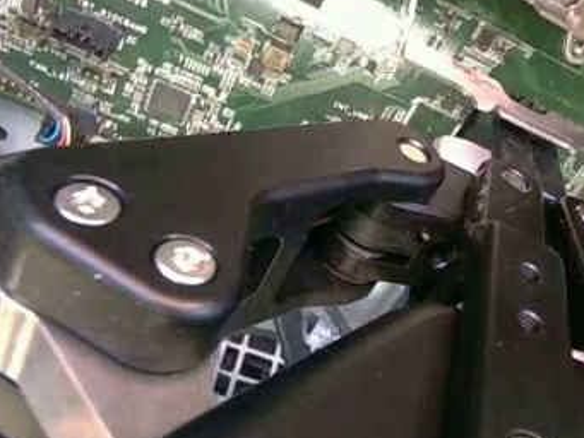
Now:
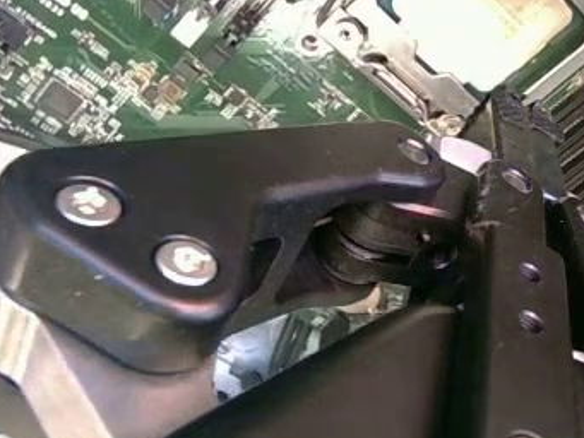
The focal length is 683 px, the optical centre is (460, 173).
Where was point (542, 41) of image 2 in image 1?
out of view
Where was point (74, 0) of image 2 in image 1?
out of view
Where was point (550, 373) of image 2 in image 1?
on the gripper
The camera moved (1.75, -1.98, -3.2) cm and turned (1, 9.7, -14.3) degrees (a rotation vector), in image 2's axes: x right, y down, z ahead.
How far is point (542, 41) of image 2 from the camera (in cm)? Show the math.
In image 1: out of view, so can't triangulate
Depth ≈ 20.8 cm
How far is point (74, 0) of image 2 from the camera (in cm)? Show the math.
In image 1: out of view, so can't triangulate
Depth ≈ 20.3 cm
